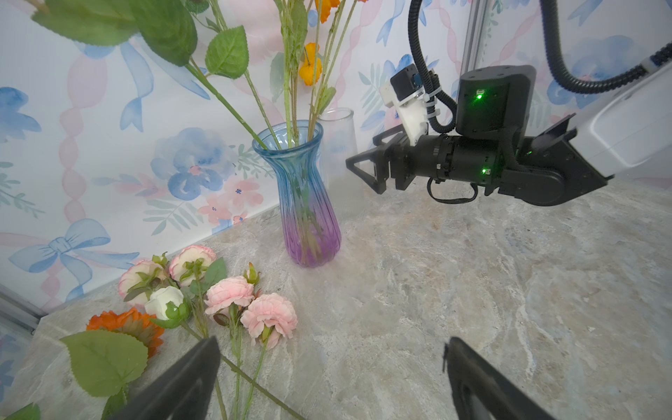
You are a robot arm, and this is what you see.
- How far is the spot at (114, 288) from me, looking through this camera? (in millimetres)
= 469
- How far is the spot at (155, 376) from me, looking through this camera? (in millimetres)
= 336
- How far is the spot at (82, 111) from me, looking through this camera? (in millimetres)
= 380
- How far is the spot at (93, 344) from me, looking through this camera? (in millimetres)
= 294
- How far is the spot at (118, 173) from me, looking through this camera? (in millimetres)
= 438
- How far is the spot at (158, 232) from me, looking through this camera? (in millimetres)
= 517
